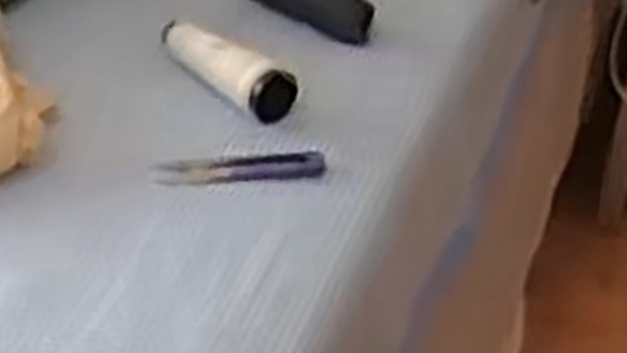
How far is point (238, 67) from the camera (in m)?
0.809
